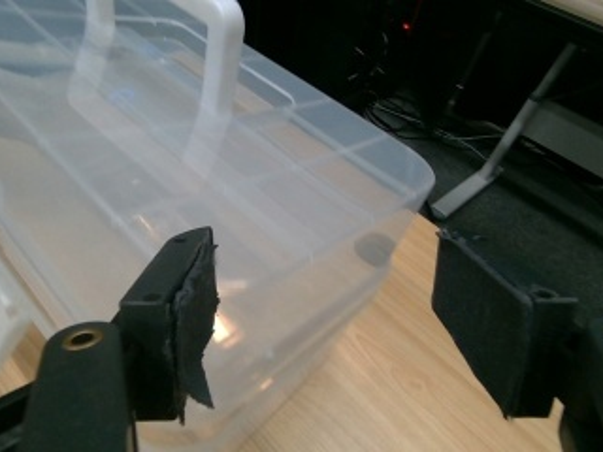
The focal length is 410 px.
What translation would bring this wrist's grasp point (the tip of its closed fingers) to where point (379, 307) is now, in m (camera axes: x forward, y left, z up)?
(0.269, -0.066, -0.069)

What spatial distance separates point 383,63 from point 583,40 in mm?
1069

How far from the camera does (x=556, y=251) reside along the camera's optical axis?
1.468 meters

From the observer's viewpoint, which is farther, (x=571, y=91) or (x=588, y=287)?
(x=571, y=91)

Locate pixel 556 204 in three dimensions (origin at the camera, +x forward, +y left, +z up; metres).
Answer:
(1.664, -1.026, 0.087)

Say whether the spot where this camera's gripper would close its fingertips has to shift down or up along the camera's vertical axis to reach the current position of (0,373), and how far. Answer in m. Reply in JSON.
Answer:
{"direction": "down", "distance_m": 0.098}

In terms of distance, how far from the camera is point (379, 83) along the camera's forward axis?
1.885 m

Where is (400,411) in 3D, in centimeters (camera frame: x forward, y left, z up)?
(31.9, -7.7, -14.4)

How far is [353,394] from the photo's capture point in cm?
32.1

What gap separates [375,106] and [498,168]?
0.611m

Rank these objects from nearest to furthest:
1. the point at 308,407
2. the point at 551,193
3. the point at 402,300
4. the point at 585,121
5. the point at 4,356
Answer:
1. the point at 4,356
2. the point at 308,407
3. the point at 402,300
4. the point at 585,121
5. the point at 551,193

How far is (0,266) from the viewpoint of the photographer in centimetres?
22.6

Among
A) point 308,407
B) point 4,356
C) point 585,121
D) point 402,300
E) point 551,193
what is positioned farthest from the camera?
point 551,193

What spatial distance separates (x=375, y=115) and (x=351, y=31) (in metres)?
0.440

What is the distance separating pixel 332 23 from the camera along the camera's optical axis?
1.530 metres

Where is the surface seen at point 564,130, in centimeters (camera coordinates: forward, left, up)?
(141.0, -89.6, 32.5)

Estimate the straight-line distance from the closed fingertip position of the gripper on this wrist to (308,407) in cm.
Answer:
23.4

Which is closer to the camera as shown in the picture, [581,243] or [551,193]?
[581,243]

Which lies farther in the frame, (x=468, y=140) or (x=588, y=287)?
(x=468, y=140)

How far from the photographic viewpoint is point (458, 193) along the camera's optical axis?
1.558m

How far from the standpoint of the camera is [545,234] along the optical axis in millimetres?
1521

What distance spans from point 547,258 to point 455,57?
0.876 meters

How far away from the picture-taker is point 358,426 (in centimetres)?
30.6

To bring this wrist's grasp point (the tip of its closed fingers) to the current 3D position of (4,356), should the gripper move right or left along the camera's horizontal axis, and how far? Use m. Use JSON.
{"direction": "left", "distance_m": 0.177}

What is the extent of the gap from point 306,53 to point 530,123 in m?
0.889

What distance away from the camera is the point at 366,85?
1813mm

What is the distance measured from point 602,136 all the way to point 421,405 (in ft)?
4.651
